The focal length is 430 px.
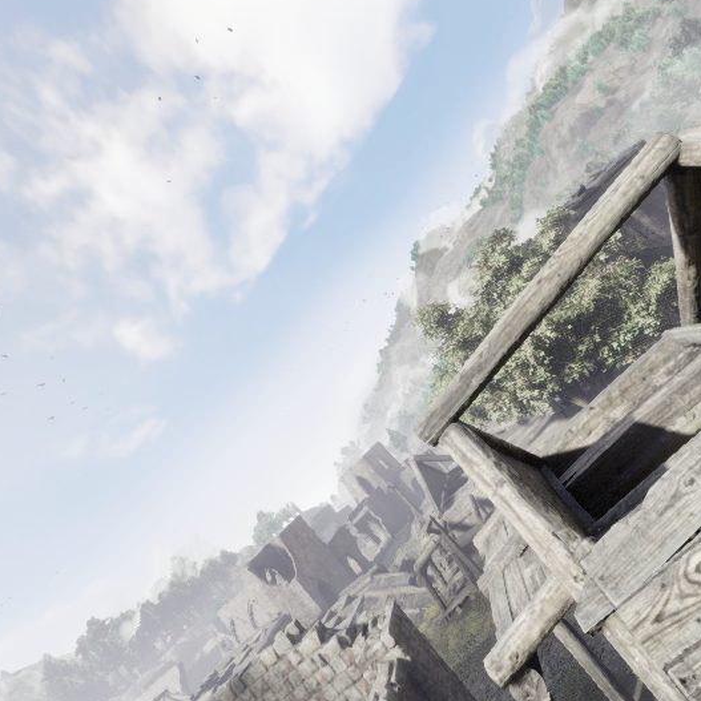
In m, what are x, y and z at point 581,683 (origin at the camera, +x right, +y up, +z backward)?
(6.64, -9.53, -11.81)

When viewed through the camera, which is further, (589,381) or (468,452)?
(589,381)

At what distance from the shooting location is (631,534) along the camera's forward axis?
11.2ft

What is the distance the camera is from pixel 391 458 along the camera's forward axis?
212ft

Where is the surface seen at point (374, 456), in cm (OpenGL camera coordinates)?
(363, -1585, -6234)

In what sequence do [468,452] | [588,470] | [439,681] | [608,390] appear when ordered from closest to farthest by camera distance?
[468,452] < [588,470] < [608,390] < [439,681]

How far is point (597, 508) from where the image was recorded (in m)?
7.50

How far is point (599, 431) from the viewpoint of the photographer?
9703 mm

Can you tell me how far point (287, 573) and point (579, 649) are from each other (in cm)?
4195

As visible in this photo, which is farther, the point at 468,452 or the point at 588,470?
the point at 588,470

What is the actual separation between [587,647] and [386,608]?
5034mm

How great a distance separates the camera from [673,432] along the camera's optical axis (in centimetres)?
721

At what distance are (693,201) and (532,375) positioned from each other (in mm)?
11059

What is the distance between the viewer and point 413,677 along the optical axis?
1044cm

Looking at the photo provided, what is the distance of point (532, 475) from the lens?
298 inches

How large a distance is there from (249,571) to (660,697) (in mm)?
45390

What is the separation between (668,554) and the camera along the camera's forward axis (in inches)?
125

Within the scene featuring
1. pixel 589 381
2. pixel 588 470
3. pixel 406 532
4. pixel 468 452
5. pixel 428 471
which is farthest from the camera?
pixel 406 532

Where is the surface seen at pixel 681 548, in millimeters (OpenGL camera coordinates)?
(2509, -1505, -3149)

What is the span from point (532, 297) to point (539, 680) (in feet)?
18.5

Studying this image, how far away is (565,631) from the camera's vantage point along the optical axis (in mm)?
10058

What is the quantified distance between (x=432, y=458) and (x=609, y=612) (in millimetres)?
27228

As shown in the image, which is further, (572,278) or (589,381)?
(589,381)
